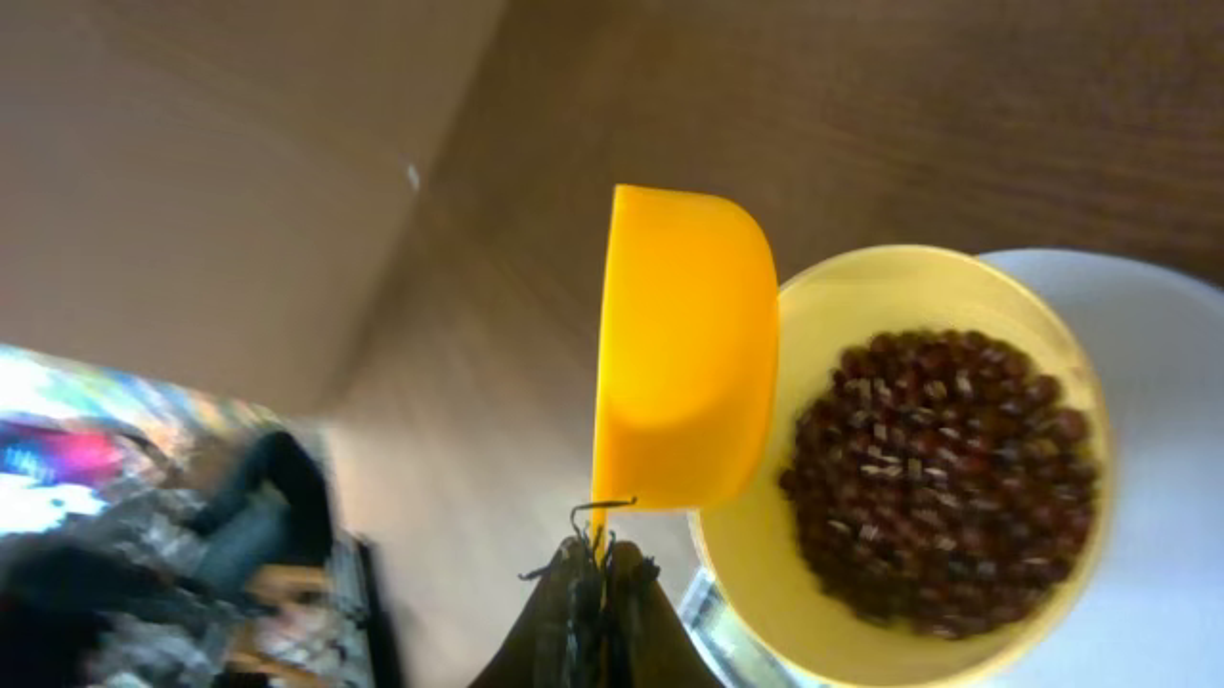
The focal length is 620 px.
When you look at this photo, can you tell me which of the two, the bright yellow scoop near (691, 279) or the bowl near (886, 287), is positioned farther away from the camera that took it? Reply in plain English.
Of the bright yellow scoop near (691, 279) and the bowl near (886, 287), the one farther from the camera is the bowl.
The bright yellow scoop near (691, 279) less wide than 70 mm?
Yes
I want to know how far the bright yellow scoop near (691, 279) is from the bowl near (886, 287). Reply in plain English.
The real-world distance between the bright yellow scoop near (691, 279) and the bowl near (886, 287) is approximately 10.4 cm.
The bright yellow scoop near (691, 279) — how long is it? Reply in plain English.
The physical length of the bright yellow scoop near (691, 279) comes to roughly 6.1 cm.
